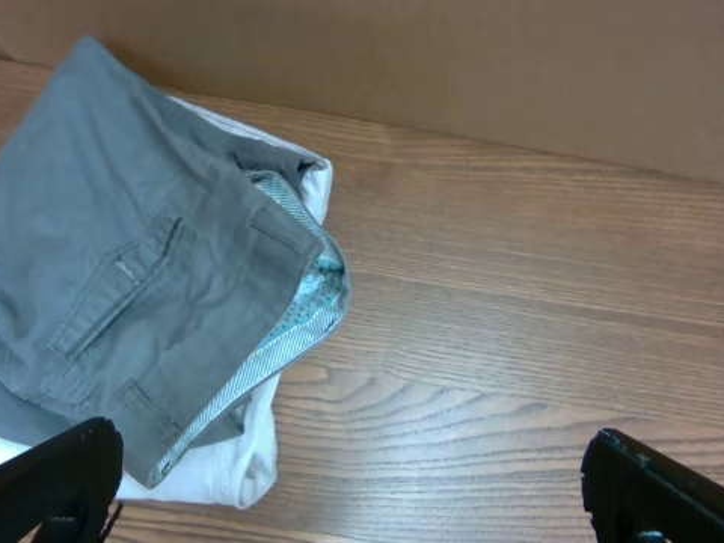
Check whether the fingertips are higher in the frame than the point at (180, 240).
no
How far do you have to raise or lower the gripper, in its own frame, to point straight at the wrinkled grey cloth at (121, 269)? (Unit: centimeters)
down 7.1 cm
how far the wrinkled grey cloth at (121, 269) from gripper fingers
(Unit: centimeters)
around 28.5 cm
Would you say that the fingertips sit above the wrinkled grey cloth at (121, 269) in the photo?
no
